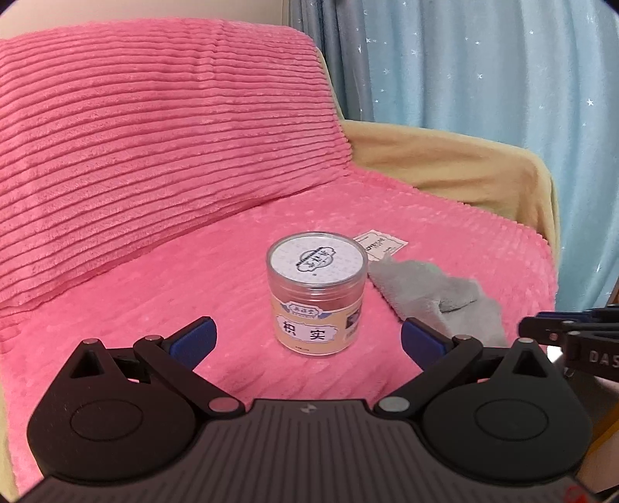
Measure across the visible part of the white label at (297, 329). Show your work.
Physical span ≈ 5.0 cm
Opposite edges: (278, 326), (334, 337)
Span in pixels = √((334 - 278)² + (337 - 326)²) = 57 px
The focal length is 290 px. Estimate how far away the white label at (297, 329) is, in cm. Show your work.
Distance = focal length × physical span / span in pixels = 290 × 5.0 / 57 = 25.4 cm
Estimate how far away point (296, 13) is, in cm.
73.1
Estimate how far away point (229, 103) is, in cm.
49.0
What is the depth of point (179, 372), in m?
0.073
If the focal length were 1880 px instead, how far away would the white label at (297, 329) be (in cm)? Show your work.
Distance = focal length × physical span / span in pixels = 1880 × 5.0 / 57 = 164.9 cm
